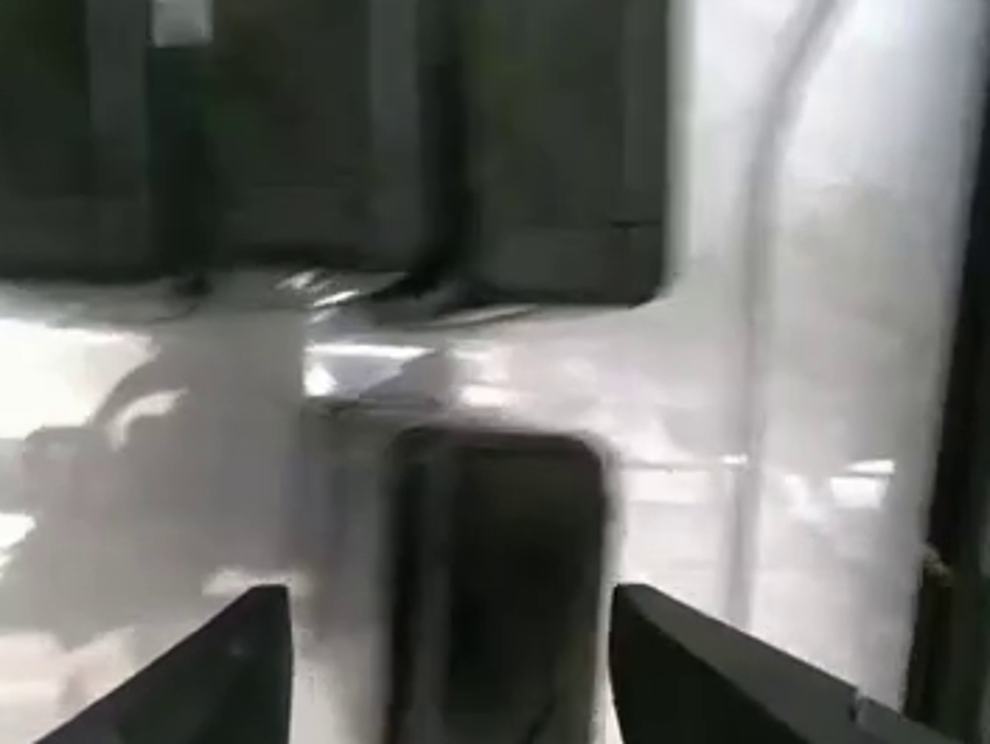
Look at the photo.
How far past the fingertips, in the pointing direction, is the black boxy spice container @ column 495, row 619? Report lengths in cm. The black boxy spice container @ column 495, row 619 lies ahead of the gripper tips, along the gripper axis, by 0.6 centimetres.
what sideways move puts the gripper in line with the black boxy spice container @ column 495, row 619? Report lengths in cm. With respect to the gripper tips, the lateral displacement of the black boxy spice container @ column 495, row 619 is 0.6 centimetres right.
